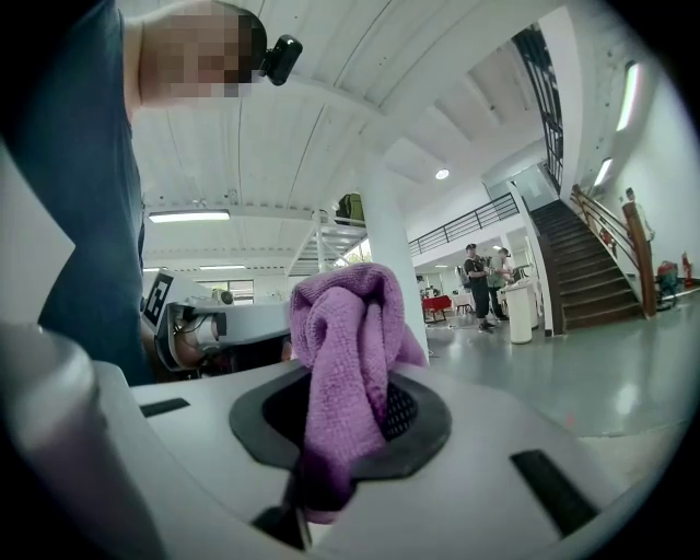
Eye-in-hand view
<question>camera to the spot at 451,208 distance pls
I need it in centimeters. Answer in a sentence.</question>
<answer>The spot at 451,208 appears at a camera distance of 621.2 cm.</answer>
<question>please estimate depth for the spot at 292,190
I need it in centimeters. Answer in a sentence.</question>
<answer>From the viewpoint of this photo, the spot at 292,190 is 224.2 cm away.</answer>
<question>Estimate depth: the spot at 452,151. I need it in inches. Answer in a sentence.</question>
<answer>The spot at 452,151 appears at a camera distance of 186.6 in.</answer>
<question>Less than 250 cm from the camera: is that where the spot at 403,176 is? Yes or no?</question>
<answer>No.</answer>
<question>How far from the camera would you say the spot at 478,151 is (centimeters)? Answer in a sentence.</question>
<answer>Seen from the camera, the spot at 478,151 lies at a depth of 443.7 cm.</answer>
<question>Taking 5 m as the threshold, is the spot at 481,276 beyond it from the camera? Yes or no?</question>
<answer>No.</answer>
